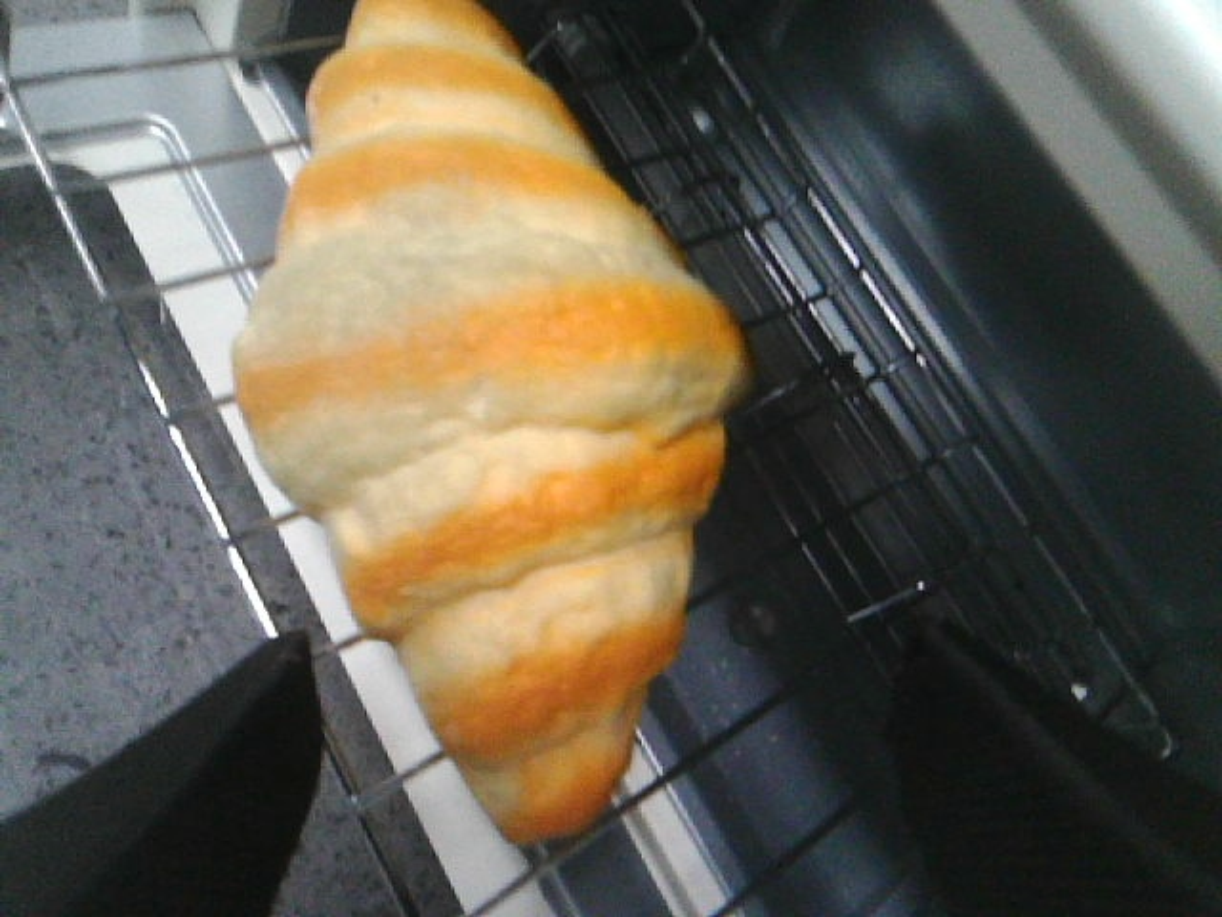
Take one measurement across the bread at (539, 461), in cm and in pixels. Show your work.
Physical size: about 10.9 cm
Opposite edges: (307, 109), (671, 661)
Size in pixels = sqrt((671 - 307)^2 + (661 - 109)^2) = 661 px
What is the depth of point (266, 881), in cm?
9.2
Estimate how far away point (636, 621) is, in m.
0.134
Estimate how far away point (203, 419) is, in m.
0.227
